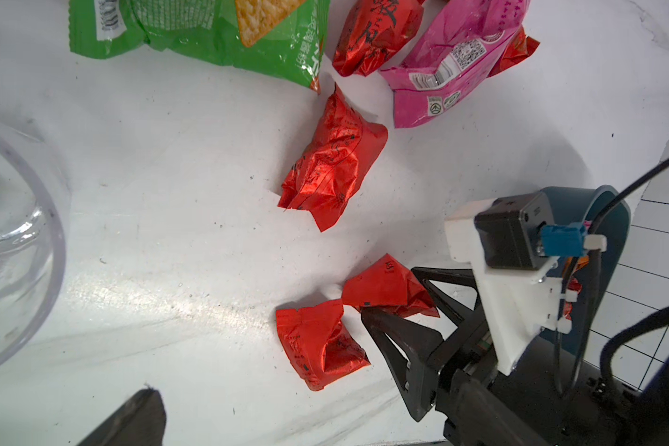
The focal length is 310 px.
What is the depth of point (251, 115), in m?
0.203
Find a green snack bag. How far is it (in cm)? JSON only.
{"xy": [227, 2], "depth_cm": 15.5}
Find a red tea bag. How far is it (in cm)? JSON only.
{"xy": [324, 351], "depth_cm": 23.8}
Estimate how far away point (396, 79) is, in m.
0.230
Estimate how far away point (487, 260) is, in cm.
17.7
